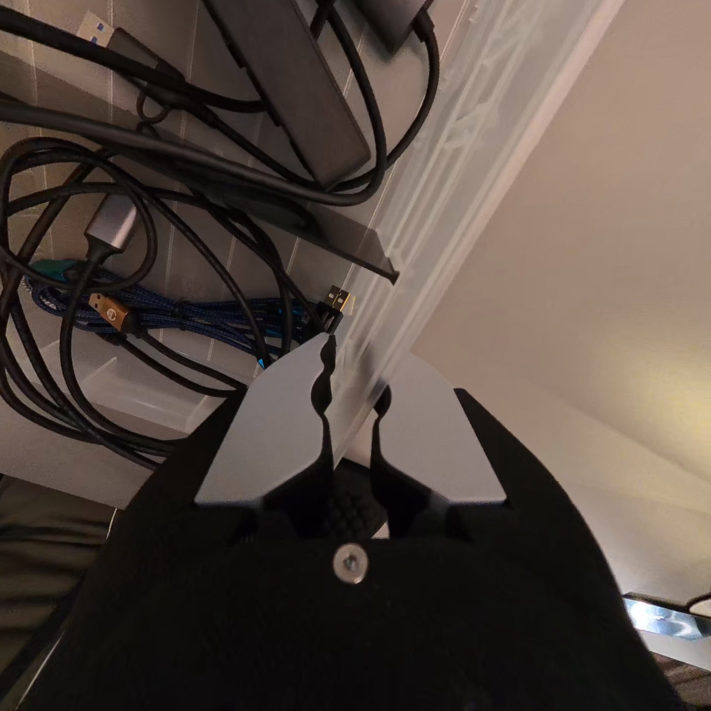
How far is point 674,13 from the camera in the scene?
4.70 inches

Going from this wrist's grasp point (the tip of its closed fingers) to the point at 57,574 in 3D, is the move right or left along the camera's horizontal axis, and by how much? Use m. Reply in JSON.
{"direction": "left", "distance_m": 0.335}

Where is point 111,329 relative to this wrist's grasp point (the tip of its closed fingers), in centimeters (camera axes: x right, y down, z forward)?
(-15.4, -1.0, 4.4)

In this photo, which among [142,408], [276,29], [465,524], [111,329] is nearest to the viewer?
[465,524]

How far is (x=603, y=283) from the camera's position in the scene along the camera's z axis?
173 millimetres

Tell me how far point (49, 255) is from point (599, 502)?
1.505ft

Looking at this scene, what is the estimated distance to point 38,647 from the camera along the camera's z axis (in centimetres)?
30.9

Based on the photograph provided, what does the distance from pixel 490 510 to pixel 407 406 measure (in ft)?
0.112

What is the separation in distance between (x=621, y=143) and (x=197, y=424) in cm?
29.8

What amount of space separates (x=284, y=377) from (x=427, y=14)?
15.2 cm

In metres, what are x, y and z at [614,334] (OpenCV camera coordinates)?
(0.164, -0.013, 0.189)

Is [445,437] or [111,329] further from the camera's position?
[111,329]

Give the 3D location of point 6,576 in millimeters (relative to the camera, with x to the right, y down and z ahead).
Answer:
(-372, 235, 319)

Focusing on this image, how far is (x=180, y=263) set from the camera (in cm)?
18.4

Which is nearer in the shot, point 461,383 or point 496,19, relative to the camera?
point 496,19

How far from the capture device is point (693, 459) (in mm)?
237

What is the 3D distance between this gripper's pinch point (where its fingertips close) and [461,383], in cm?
10.7

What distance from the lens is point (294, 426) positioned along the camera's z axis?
0.269 ft

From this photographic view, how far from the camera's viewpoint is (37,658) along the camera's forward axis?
0.306m

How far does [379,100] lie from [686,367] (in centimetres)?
25.1

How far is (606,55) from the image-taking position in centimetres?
12.6

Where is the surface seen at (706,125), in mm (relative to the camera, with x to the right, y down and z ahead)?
(160, -105, 136)

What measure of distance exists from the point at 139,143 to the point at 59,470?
0.361 meters

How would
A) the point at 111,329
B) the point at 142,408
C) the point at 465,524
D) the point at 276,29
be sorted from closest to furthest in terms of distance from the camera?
the point at 465,524 → the point at 276,29 → the point at 111,329 → the point at 142,408

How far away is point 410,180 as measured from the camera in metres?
0.136

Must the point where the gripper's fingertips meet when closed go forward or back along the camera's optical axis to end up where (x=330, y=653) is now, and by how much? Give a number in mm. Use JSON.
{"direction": "back", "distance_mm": 104}
